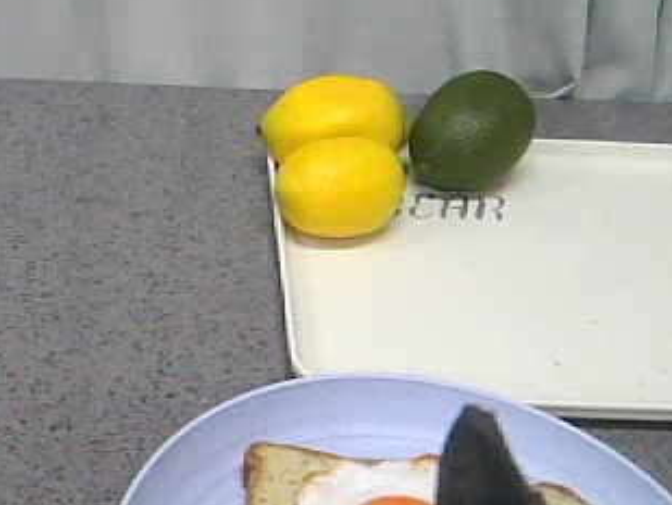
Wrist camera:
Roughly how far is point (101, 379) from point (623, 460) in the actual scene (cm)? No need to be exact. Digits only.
23
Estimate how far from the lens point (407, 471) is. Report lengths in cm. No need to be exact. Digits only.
42
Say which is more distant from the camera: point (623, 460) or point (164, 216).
point (164, 216)
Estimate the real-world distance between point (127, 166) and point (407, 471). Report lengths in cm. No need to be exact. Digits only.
33
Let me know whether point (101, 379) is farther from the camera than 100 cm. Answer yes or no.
No.
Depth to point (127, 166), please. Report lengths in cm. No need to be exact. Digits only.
67
